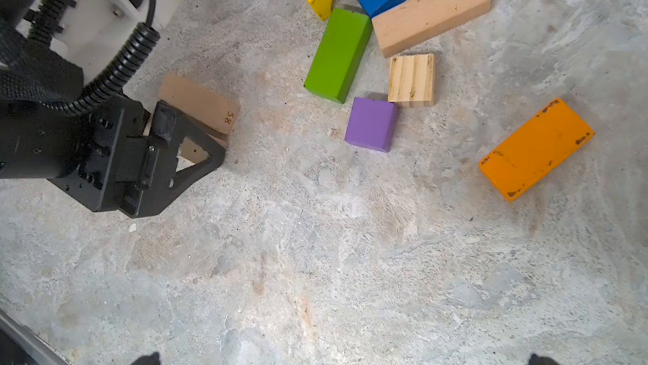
Query: Hey, quick question: would the green wooden bar seen at <339, 54> be too wide for the gripper if the fingers open to 2 inches?
A) Yes B) No
Result: B
Query: Toward which side of the image, left or right, must the orange wooden bar seen at <536, 149> move to be horizontally centred?
A) left B) right
Result: A
Query: If the robot picked up the green wooden bar seen at <339, 54>, which horizontal direction would it need to carry it to reach the orange wooden bar seen at <536, 149>?
A) right B) left
Result: A
